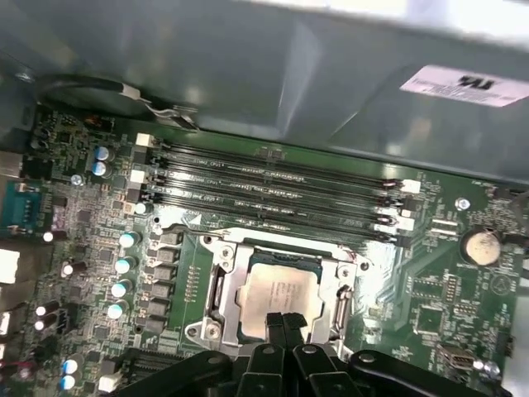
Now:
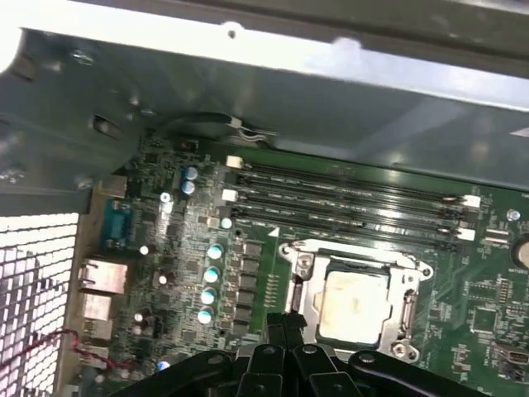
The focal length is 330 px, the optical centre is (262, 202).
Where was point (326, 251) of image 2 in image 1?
[252, 241]
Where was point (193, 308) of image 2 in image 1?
[106, 302]
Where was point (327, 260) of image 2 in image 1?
[251, 250]
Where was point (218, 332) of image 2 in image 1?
[134, 328]
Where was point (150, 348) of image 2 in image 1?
[58, 345]
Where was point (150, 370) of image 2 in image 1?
[58, 369]
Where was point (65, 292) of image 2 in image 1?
out of view
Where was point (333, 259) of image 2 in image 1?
[259, 250]
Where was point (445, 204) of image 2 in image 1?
[385, 191]
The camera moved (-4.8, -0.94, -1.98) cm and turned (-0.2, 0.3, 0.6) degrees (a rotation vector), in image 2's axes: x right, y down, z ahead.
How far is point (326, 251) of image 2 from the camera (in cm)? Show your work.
In image 1: (252, 241)
Lens distortion: small
With the camera's turn undone = (252, 241) rotated by (0.2, -0.3, -0.6) degrees = (251, 240)
Disparity in x = 251 − 326 = -75 px
Pixels from centre = 251 − 262 = -11 px
Depth = (focal length × move right − pixels from centre × move ahead) ÷ disparity = (330 × (-4.8) − (-11) × (-1.98)) ÷ (-75) = (-1584 − 21.78) ÷ (-75) = -1605.78 ÷ (-75) = 21.4 cm
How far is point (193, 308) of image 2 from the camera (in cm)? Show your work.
In image 1: (106, 302)
Lens distortion: small
With the camera's turn undone = (106, 302) rotated by (0.2, -0.3, -0.6) degrees = (105, 303)
Disparity in x = 105 − 193 = -88 px
Pixels from centre = 105 − 262 = -157 px
Depth = (focal length × move right − pixels from centre × move ahead) ÷ disparity = (330 × (-4.8) − (-157) × (-1.98)) ÷ (-88) = (-1584 − 310.86) ÷ (-88) = -1894.86 ÷ (-88) = 21.5 cm
